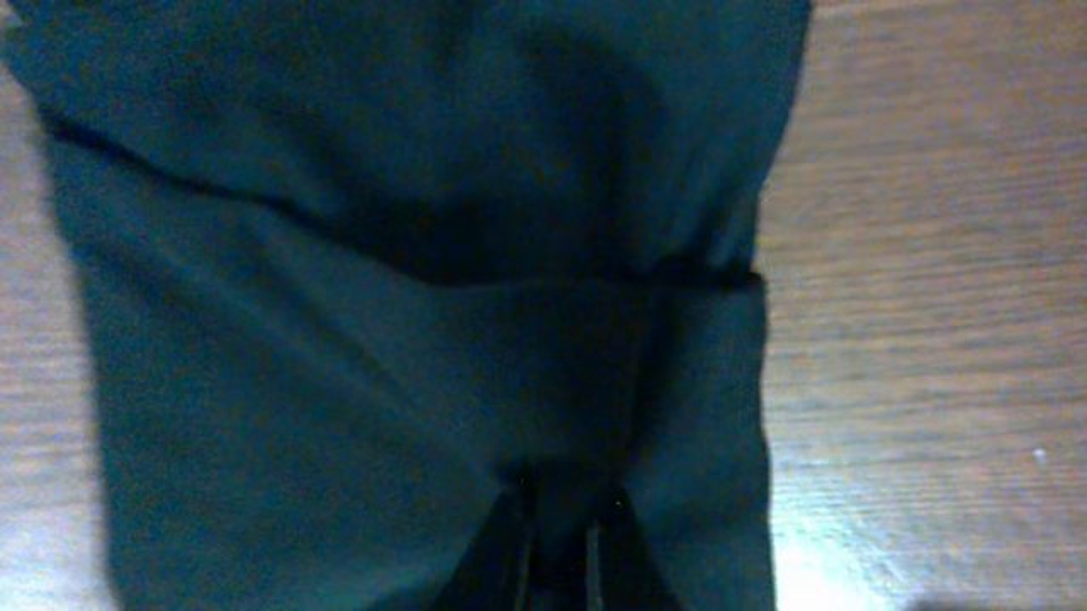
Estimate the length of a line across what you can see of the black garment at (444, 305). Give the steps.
Actual span ≈ 16.7 cm
Opposite edges: (82, 305), (765, 305)
Span in the image = 765 - 82 = 683 px
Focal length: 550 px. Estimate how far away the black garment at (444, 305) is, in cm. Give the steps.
Distance from the camera = focal length × actual span / span in the image = 550 × 16.7 / 683 = 13.4 cm
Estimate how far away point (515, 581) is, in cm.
6.6
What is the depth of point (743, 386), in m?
0.125
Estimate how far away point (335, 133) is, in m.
0.131
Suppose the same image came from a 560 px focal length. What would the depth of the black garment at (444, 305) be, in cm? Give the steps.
Distance from the camera = focal length × actual span / span in the image = 560 × 16.7 / 683 = 13.7 cm
